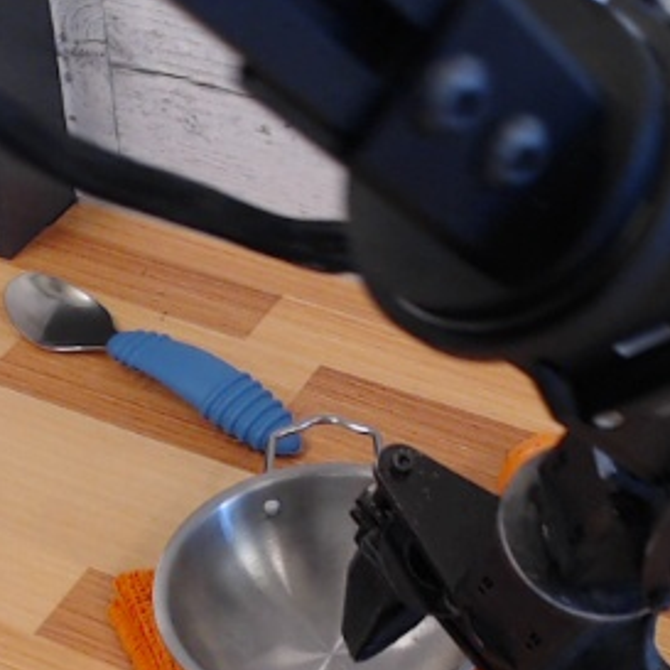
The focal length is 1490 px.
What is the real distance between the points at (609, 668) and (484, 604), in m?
0.03
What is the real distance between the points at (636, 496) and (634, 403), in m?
0.05
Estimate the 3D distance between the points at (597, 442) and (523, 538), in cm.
7.2
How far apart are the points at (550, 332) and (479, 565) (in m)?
0.15
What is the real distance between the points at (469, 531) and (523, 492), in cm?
4.7
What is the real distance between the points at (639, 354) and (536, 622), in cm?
11.0
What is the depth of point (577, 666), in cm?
33.8
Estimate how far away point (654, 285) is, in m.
0.20
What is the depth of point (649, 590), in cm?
27.5
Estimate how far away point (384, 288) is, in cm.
19.1
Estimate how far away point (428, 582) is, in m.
0.36
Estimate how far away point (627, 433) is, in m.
0.22
